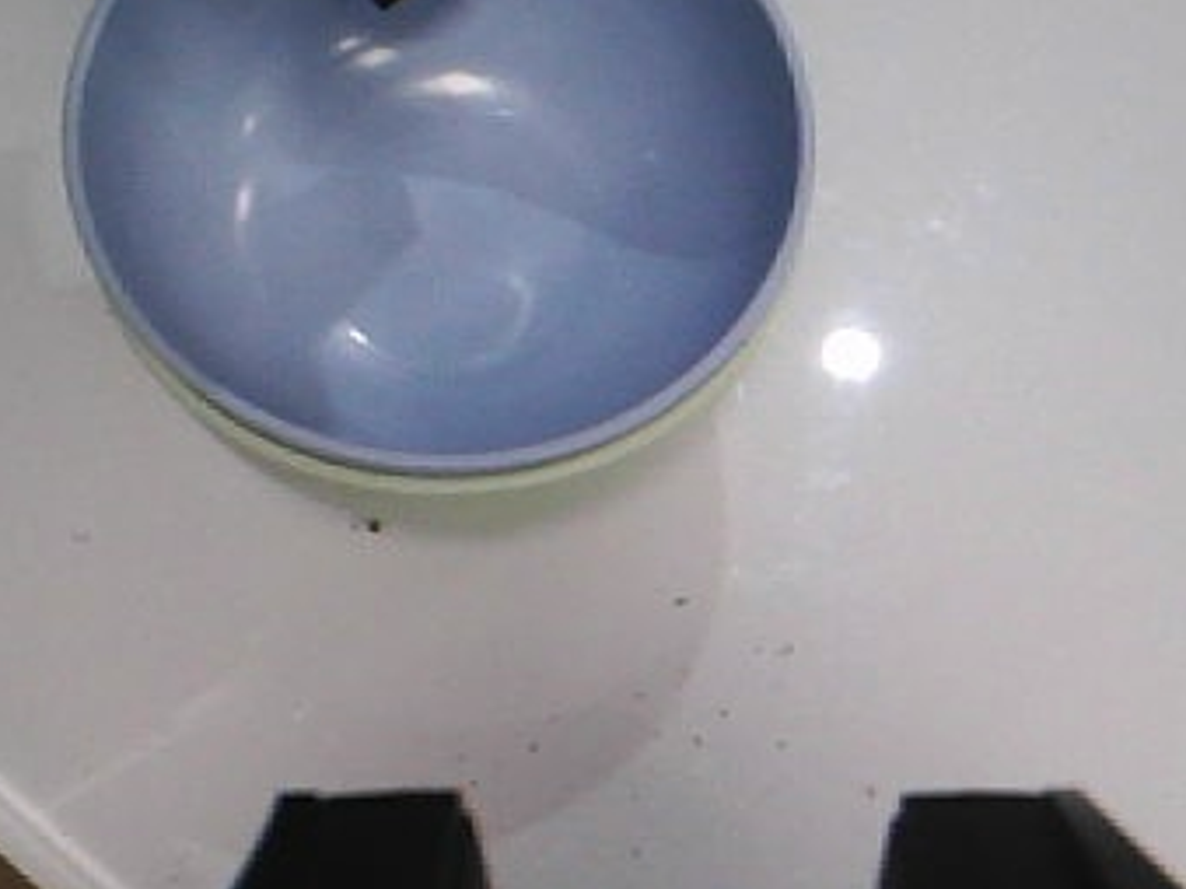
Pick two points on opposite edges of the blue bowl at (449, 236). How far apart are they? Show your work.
Actual size ≈ 13.5 cm
Edge pixels: (110, 290), (782, 30)
Size in pixels = √((782 − 110)² + (290 − 30)²) = 721 px
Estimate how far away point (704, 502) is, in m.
0.363
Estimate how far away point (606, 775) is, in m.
0.334
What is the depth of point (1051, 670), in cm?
34.8
